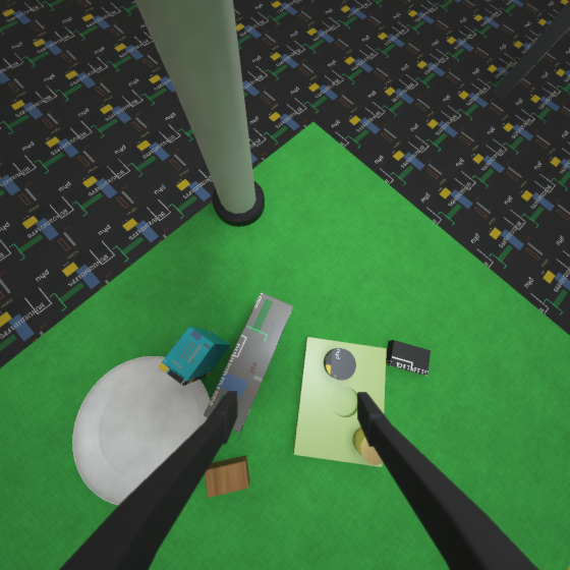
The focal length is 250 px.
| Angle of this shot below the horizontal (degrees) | 75° |
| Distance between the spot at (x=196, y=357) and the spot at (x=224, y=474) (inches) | 7 inches |
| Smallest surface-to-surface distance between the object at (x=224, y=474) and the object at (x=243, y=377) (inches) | 2 inches |
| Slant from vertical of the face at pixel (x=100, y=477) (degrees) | 63° |
